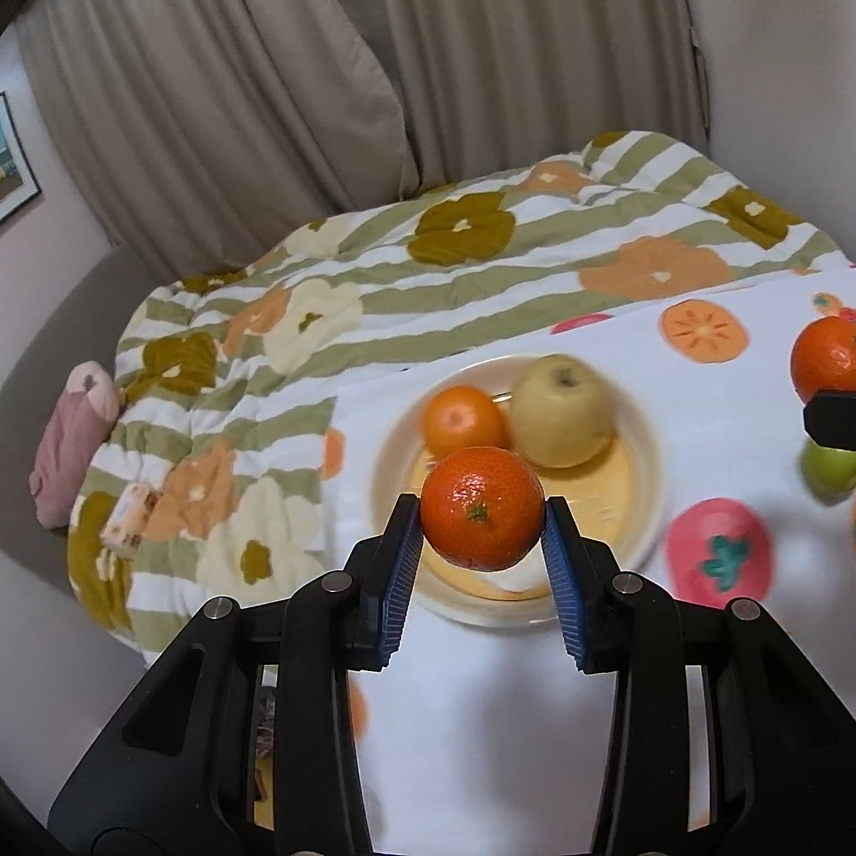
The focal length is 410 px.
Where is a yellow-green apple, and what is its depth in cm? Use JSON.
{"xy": [563, 412], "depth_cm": 23.5}
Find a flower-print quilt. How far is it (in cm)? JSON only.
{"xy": [421, 277], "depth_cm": 81.8}
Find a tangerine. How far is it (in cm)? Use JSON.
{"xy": [482, 508], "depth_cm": 10.4}
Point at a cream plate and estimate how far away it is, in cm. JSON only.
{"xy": [645, 448], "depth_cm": 24.6}
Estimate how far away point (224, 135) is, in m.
0.839
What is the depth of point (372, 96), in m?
0.792
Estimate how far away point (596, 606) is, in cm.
7.4
